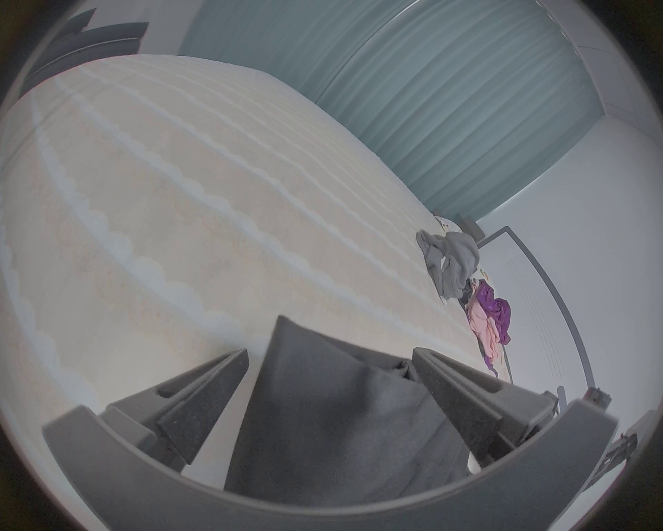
Which one's further back, pixel (371, 224) or pixel (297, 216)?
pixel (371, 224)
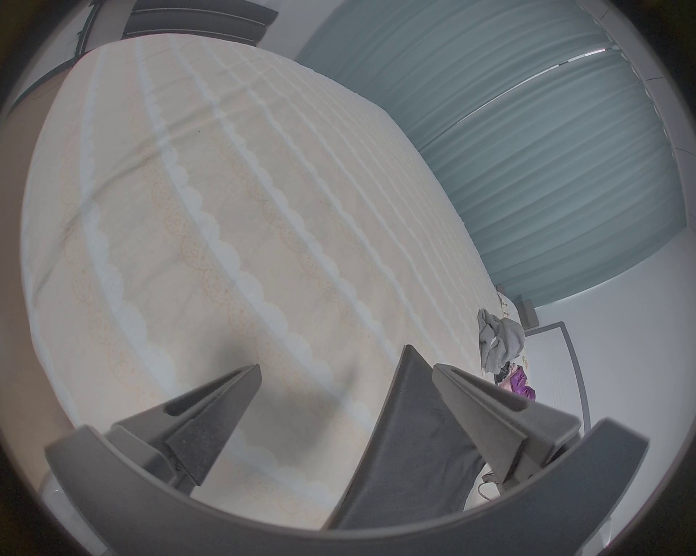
Which one's further back, pixel (193, 381) or pixel (376, 445)?
pixel (376, 445)
